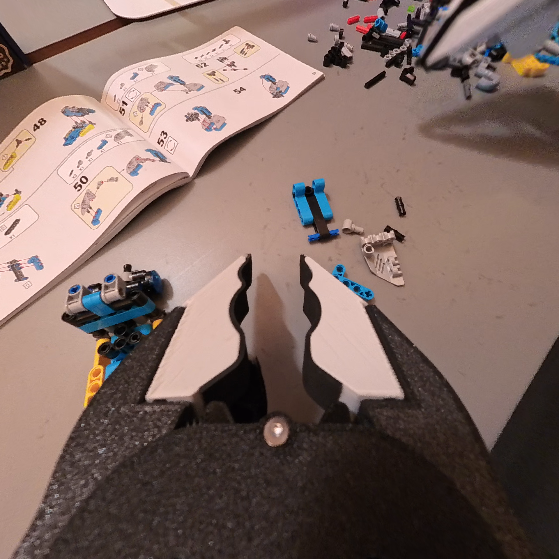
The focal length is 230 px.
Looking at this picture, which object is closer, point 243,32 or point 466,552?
point 466,552

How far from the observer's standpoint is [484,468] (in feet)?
0.16

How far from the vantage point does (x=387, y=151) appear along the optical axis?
213 millimetres

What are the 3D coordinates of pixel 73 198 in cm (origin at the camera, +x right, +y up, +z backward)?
(-15.1, 5.9, -17.2)

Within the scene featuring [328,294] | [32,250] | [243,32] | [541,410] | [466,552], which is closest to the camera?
[466,552]

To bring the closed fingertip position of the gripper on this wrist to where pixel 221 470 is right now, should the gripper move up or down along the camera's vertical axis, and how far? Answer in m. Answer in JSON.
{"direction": "down", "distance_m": 0.052}

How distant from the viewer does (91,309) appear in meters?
0.12

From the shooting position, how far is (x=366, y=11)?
0.29 metres

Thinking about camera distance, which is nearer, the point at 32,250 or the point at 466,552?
the point at 466,552

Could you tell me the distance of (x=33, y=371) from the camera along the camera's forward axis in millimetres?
143

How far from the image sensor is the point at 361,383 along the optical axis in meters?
0.07

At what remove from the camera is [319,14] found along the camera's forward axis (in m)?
0.28

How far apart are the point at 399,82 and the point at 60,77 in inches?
13.53

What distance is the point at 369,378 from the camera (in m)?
0.07

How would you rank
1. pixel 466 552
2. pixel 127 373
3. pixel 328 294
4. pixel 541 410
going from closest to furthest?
pixel 466 552
pixel 127 373
pixel 328 294
pixel 541 410

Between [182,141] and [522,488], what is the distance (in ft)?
1.01

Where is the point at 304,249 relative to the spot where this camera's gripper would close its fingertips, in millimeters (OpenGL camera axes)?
(19, 8, -25)

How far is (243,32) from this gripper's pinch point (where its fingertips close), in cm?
29.0

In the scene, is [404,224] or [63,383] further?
[404,224]

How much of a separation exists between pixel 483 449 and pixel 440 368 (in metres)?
0.12

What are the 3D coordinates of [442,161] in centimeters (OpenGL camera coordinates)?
(14.7, 10.6, -21.1)

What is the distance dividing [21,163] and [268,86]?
0.729 ft

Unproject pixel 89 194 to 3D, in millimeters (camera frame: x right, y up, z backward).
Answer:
(-139, 62, -171)

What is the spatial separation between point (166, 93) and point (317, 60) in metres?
0.17

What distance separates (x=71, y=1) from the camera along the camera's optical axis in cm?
27.8

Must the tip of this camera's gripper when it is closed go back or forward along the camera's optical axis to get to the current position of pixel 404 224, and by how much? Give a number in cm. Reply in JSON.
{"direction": "forward", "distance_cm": 3.5}

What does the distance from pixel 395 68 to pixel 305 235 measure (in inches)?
9.14
